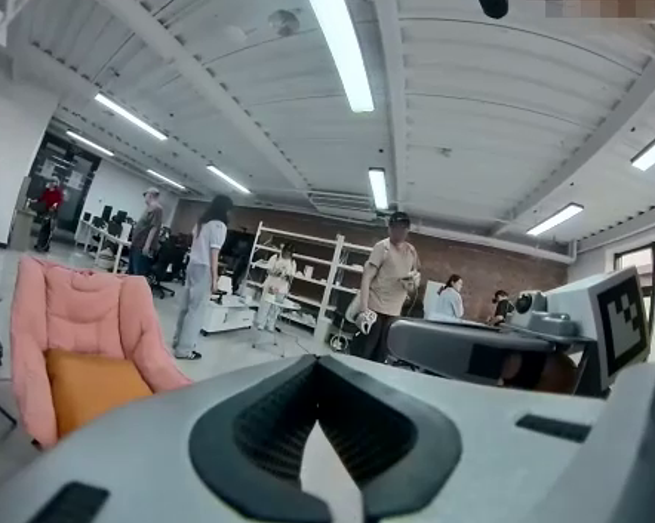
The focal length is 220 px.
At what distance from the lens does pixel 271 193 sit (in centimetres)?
519.2

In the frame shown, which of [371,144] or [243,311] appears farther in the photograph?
[243,311]

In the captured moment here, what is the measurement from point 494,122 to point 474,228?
2.984 meters

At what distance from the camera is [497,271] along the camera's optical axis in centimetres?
405.5

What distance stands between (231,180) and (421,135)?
143.55 inches

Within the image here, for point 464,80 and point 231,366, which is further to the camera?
point 231,366

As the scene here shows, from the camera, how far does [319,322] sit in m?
4.142

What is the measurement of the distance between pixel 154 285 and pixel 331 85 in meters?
4.311

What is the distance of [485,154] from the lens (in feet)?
7.167

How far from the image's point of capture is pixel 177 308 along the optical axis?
3.170 m

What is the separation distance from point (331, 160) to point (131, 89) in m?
3.251

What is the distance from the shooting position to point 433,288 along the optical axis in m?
3.972

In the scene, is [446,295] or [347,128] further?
[446,295]

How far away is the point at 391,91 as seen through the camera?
1.548 m

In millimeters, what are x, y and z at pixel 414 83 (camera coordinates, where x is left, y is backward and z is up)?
(-780, -1566, 1546)

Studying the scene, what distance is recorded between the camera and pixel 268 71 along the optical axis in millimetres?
1750

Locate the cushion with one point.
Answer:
(92, 384)

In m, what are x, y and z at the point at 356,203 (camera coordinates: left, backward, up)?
(-0.598, -4.468, 1.184)
